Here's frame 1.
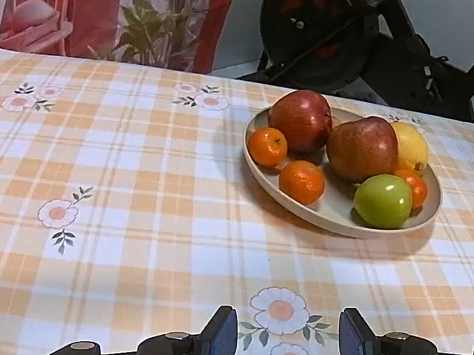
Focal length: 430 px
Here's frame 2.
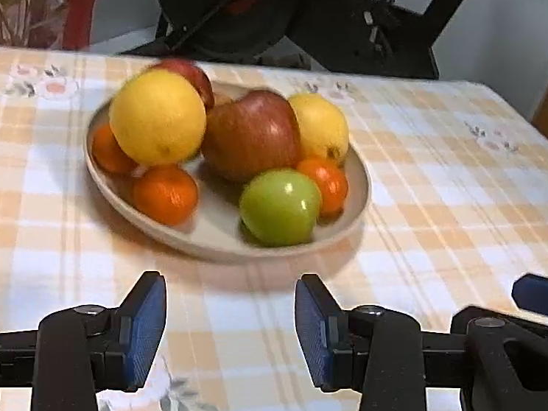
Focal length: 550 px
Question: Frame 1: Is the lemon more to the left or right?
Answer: right

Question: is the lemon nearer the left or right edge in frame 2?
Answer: left

